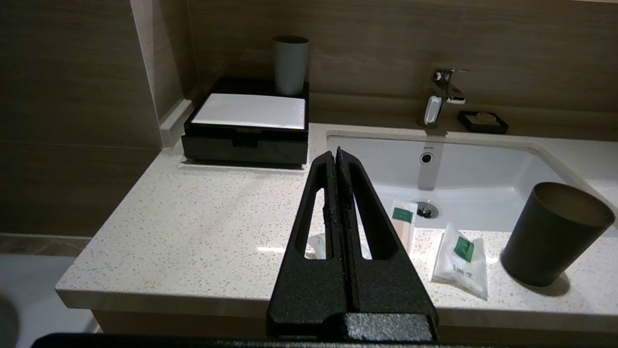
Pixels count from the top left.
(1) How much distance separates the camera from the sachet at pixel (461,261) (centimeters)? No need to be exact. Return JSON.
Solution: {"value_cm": 39}
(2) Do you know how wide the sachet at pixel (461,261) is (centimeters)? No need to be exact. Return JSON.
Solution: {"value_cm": 6}
